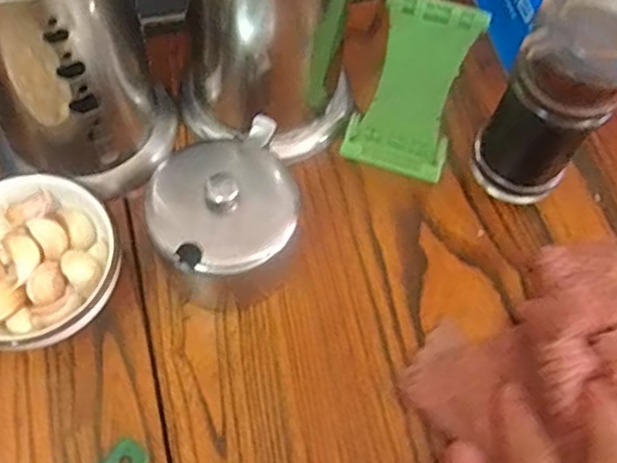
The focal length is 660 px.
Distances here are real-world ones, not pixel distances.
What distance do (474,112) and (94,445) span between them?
327mm

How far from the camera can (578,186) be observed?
0.439 metres

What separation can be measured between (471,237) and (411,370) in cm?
9.7

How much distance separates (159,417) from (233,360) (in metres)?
0.051

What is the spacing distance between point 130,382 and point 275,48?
0.686 feet

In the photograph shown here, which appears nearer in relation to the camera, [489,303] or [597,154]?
[489,303]

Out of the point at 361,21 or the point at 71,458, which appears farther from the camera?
the point at 361,21

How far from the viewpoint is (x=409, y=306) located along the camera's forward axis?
399mm

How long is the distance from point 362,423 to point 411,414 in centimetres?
2.9

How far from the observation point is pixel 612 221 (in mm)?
434

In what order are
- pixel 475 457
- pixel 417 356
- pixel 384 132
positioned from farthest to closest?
pixel 384 132
pixel 417 356
pixel 475 457

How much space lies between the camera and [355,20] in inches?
19.56

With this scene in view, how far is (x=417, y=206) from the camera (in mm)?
426

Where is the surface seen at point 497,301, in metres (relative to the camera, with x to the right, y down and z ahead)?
(0.114, 0.042, 0.402)

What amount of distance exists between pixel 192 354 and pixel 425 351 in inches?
5.27

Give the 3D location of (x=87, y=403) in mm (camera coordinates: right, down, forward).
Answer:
(-122, 95, 363)

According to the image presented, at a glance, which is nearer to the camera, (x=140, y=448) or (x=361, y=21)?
(x=140, y=448)

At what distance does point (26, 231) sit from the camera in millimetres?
365

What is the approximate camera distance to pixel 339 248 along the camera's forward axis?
0.411m

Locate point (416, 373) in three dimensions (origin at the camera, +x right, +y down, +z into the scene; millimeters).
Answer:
(61, 80, 377)

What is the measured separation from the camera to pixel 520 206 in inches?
16.97

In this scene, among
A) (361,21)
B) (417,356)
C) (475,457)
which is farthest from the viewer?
(361,21)

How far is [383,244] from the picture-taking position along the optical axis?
0.416 m
